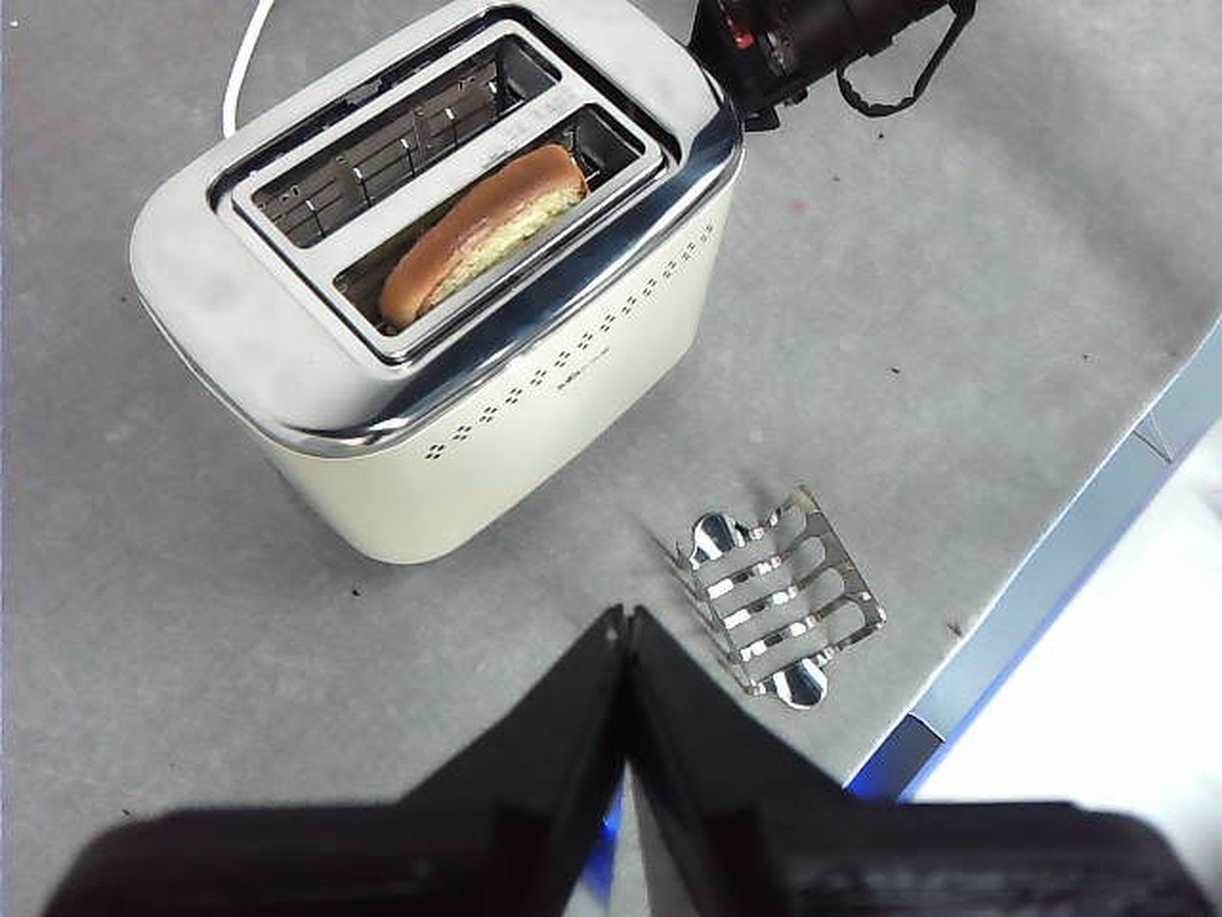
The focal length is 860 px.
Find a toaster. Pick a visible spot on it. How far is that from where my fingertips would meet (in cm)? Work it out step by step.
Where the fingertips would meet: pixel (632, 667), depth ≈ 12.3 cm
Toaster: pixel (413, 430), depth ≈ 31.8 cm
Forward = object depth - fingertip depth = 31.8 - 12.3 = 19.5 cm
Right of the fingertips ≈ -7.9 cm
Down from the fingertips ≈ -4.0 cm
Straight-line distance = √(forward² + right² + down²) = √(19.5² + (-7.9)² + (-4.0)²) = 21.4 cm
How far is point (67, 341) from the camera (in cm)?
51.6
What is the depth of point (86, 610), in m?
0.458
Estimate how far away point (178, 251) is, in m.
0.332
